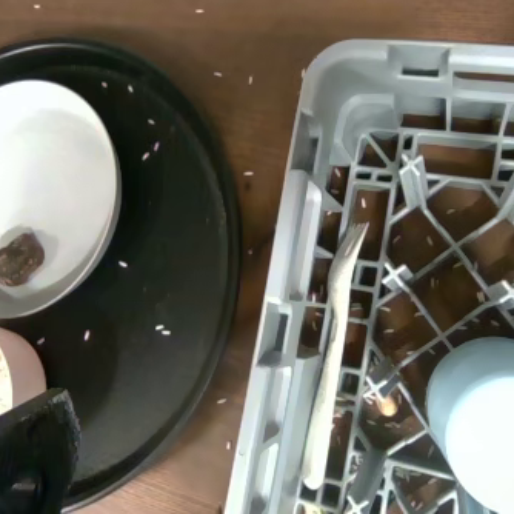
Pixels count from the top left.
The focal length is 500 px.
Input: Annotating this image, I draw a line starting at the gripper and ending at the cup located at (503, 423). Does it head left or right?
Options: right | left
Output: right
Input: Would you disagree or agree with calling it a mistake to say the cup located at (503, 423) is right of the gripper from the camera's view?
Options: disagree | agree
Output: disagree
